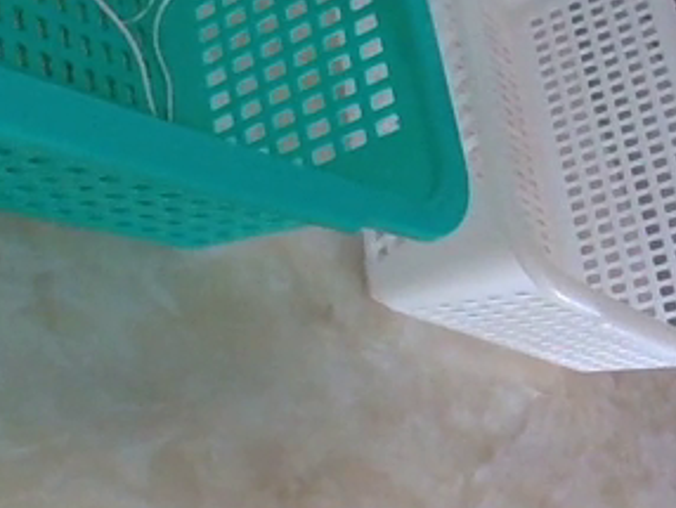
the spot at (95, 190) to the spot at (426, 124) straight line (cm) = 11.5
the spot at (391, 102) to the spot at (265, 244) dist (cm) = 9.3
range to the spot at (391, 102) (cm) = 33.8
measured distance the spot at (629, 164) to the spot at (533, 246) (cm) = 27.1
